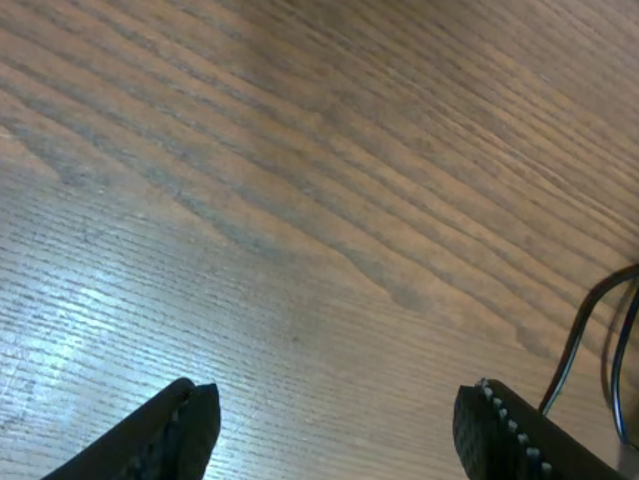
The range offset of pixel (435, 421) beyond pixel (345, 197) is 3.6 centimetres.
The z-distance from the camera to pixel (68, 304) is 21.2 centimetres.
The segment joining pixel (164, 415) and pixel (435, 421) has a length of 22.1 centimetres.
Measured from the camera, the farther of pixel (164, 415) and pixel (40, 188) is pixel (40, 188).
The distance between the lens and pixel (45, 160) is 19.9 centimetres.
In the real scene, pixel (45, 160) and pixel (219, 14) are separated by 9.4 centimetres, point to point.
